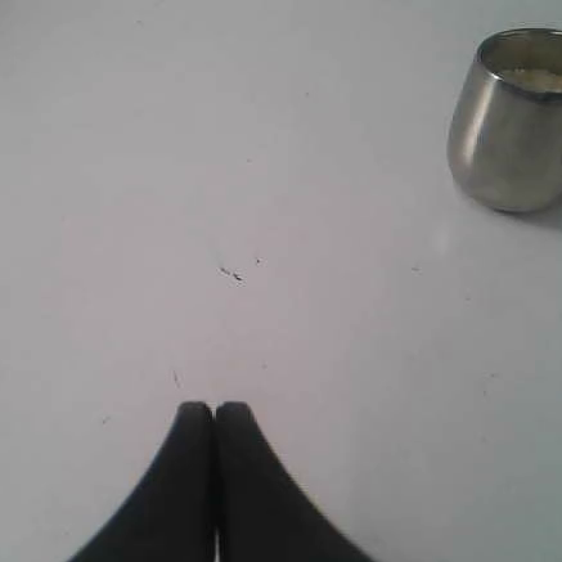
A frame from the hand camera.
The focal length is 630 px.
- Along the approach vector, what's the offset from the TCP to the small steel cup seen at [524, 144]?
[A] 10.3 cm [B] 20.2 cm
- [B] 20.2 cm
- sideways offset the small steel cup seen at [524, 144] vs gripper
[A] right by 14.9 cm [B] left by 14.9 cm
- [A] right by 14.9 cm
